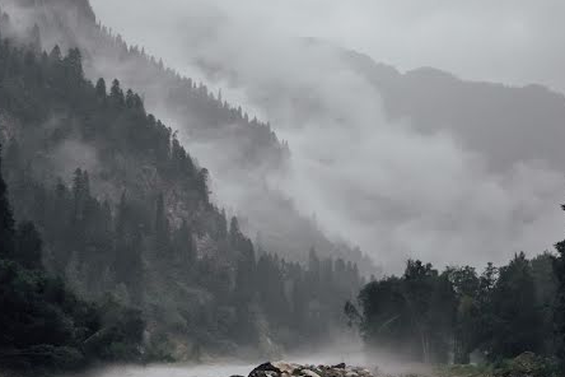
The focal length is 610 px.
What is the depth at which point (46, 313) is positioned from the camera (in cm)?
5445

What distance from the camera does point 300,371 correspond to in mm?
26781

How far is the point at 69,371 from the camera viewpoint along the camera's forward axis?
5539cm

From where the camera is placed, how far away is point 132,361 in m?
72.6

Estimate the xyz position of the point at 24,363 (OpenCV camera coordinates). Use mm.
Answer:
(-21079, 14206, 50218)

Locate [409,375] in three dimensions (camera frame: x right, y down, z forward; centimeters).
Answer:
(1397, 2053, 6908)

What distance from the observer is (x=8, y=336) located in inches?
1979

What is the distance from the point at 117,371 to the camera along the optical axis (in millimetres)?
65831

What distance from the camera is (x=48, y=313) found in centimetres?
5474

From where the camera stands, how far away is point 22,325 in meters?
51.5

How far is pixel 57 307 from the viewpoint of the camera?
58934mm

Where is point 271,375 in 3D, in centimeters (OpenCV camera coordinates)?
(-44, 723, 2420)
